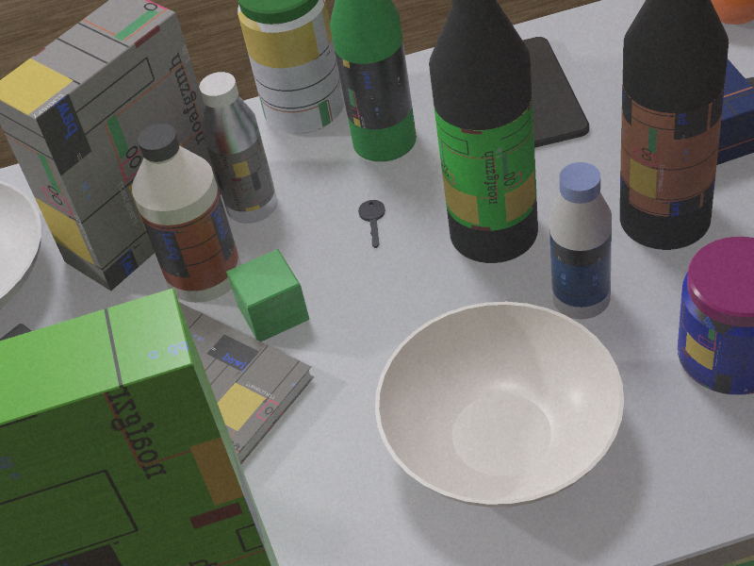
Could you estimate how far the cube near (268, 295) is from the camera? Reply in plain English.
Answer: That's 100.7 centimetres.
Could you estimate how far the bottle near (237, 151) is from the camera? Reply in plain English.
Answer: That's 106.6 centimetres.
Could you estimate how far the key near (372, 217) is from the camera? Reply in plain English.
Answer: That's 111.1 centimetres.
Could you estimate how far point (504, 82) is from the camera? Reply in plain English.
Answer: That's 92.3 centimetres.
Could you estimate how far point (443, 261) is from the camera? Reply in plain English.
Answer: That's 107.0 centimetres.
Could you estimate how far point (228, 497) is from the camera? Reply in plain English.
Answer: That's 71.5 centimetres.
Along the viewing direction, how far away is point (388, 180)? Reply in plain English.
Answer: Around 114.4 centimetres.
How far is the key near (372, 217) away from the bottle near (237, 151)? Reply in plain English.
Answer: 13.4 centimetres
